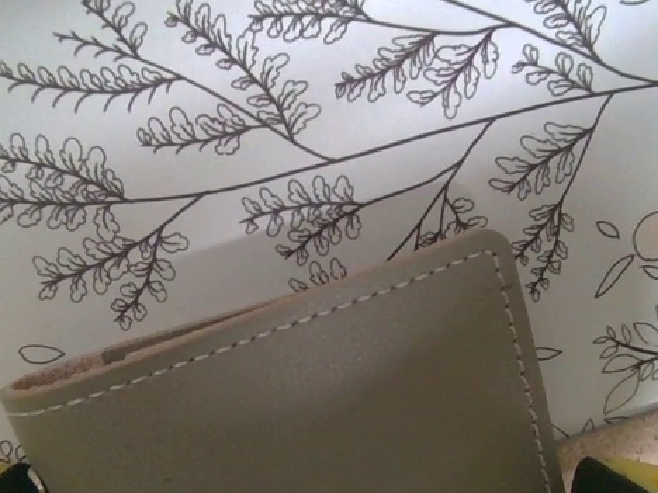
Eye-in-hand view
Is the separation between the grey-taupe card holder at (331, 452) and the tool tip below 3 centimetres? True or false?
True.

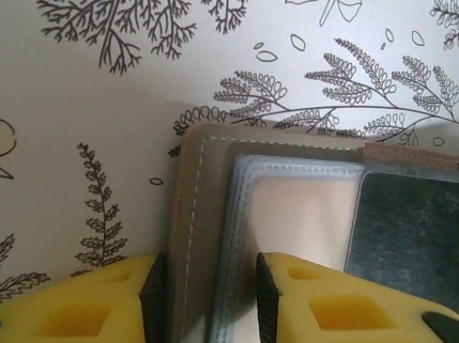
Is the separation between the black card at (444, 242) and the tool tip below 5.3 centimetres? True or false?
False.

